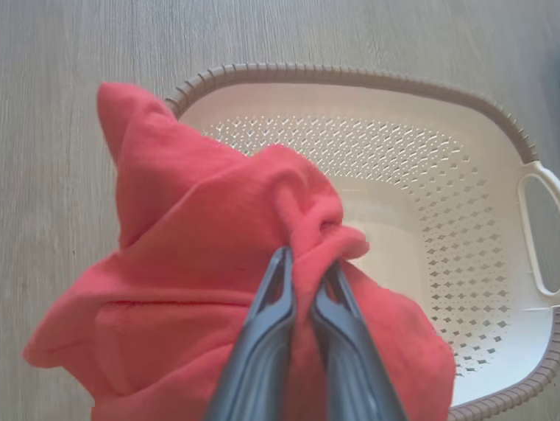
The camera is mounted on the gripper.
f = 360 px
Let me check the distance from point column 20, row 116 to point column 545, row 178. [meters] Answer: 0.461 m
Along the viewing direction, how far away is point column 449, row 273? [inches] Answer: 13.9 in
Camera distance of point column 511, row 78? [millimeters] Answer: 496 mm
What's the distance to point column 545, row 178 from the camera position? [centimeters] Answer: 25.8 cm
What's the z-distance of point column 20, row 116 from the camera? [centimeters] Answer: 35.3 cm
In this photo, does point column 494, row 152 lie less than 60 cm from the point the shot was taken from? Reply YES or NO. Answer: YES
